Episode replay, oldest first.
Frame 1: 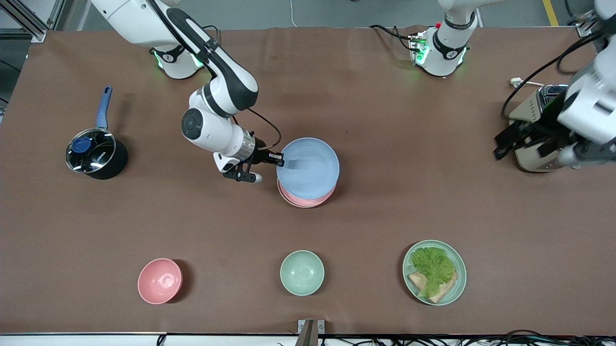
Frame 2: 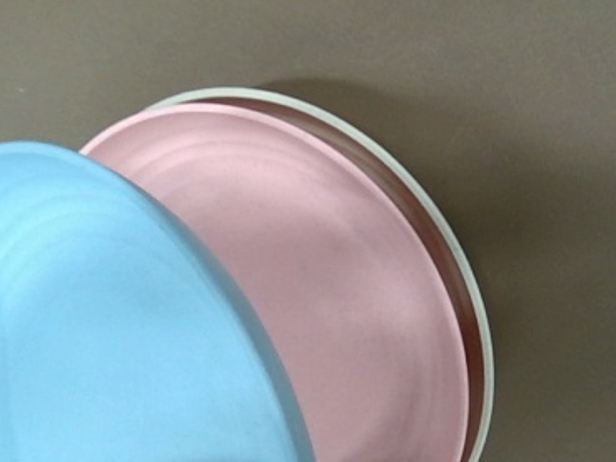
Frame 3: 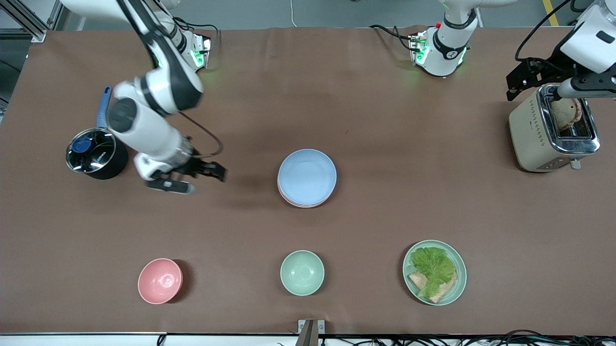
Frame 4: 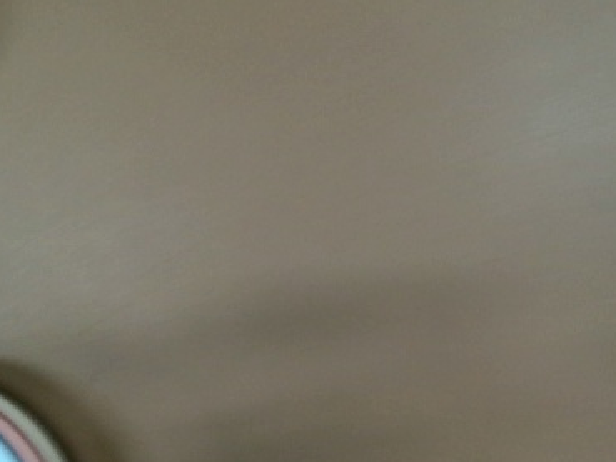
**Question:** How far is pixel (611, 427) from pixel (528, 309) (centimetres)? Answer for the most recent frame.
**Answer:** 7.6 cm

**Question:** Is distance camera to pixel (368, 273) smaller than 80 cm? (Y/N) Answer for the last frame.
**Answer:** Y

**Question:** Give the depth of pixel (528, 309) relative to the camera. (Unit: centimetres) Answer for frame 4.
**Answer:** 32.5 cm

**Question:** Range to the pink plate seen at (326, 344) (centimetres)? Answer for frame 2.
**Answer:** 25.0 cm

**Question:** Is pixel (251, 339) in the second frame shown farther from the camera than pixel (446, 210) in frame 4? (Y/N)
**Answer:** N

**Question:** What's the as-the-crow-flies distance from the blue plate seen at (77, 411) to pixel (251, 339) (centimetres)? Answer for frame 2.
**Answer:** 9.6 cm

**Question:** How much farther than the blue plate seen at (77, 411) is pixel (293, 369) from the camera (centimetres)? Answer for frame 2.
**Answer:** 5.1 cm

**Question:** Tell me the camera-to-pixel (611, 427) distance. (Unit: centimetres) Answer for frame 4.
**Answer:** 31.5 cm

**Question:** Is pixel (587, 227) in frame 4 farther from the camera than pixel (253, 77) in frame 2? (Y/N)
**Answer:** Y

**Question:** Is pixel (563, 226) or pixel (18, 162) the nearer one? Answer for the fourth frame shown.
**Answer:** Pixel (563, 226)

